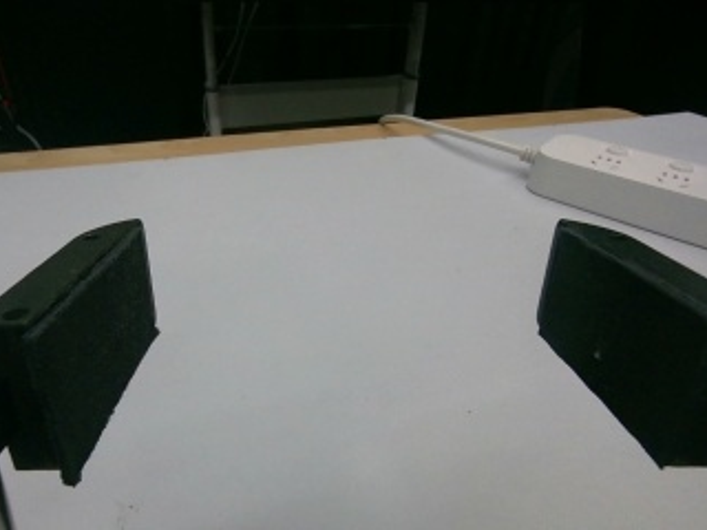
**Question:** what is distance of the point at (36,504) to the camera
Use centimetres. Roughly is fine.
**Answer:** 15 cm

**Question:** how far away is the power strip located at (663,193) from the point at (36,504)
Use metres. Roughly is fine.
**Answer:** 0.38 m

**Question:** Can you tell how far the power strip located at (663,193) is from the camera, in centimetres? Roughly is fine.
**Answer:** 33 cm

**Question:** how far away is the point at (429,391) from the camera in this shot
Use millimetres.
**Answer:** 206 mm

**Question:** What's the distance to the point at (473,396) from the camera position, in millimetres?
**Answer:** 206 mm

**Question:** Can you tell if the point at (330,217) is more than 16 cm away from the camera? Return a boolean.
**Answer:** true

